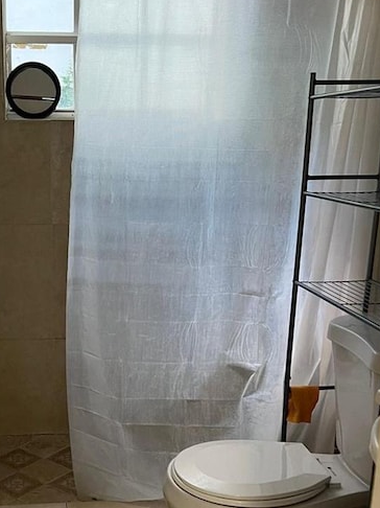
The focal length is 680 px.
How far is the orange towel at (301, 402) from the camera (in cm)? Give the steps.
Opposite edges: (303, 385), (303, 424)
Real size ≈ 12.2 cm
Apparent size = 424 − 385 = 39 px
Distance = focal length × real size / apparent size = 680 × 12.2 / 39 = 212.7 cm
